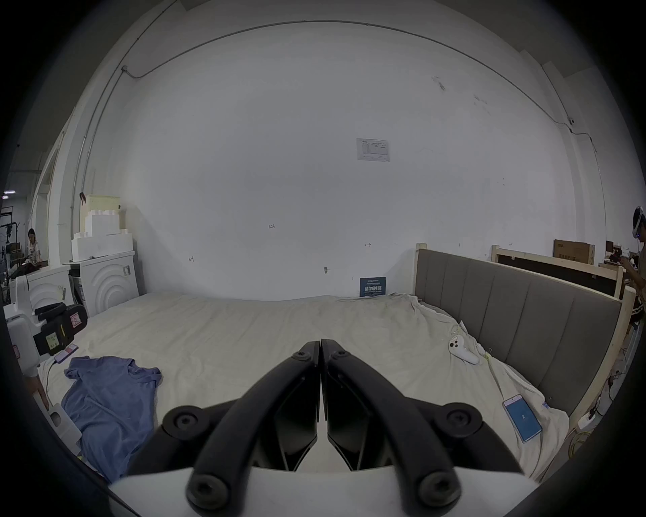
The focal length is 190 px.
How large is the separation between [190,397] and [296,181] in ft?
3.902

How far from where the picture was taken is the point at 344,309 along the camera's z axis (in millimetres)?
990

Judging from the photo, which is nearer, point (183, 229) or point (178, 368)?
point (178, 368)

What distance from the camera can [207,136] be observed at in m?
1.056

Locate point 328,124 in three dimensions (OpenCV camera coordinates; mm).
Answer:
(31, -910, 1085)

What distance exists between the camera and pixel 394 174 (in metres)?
1.147

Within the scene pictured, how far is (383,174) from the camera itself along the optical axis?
1.146 metres

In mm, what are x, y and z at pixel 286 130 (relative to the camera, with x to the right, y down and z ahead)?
(-246, -860, 1083)

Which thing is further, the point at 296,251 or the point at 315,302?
the point at 296,251

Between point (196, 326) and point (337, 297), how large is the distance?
818mm

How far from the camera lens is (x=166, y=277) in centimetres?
120.5

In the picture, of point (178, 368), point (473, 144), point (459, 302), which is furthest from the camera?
point (473, 144)

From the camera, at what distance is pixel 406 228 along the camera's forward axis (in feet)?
3.930

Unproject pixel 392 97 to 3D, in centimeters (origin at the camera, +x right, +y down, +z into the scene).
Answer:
(52.4, -122.9, 105.1)

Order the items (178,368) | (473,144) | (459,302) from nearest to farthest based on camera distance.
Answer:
(178,368)
(459,302)
(473,144)

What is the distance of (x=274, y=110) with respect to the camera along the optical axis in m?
1.052

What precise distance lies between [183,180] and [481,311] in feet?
6.190

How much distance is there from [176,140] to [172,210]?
593 mm

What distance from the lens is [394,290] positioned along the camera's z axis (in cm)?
125.0

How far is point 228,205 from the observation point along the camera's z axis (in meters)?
1.146

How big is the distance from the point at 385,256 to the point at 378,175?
53.9 cm

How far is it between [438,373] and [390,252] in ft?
2.881

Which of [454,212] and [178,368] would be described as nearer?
[178,368]
